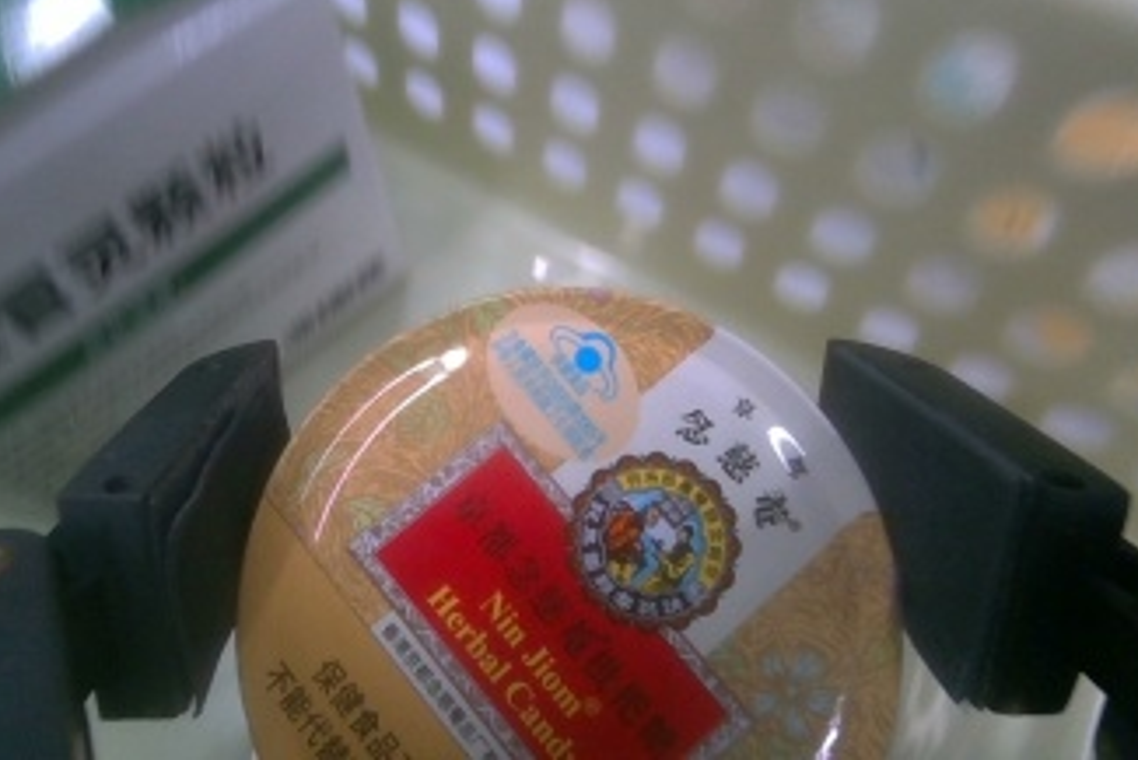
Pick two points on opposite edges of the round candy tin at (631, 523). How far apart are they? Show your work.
True span ≈ 6.0 cm
Opposite edges: (257, 523), (880, 523)
Apparent span = 880 - 257 = 623 px
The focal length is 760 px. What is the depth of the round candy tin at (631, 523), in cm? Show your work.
Distance = focal length * true span / apparent span = 760 * 6.0 / 623 = 7.3 cm
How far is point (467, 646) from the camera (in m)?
0.068
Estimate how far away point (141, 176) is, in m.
0.083
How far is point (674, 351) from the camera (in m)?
0.074
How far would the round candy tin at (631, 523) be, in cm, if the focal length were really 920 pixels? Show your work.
Distance = focal length * true span / apparent span = 920 * 6.0 / 623 = 8.9 cm
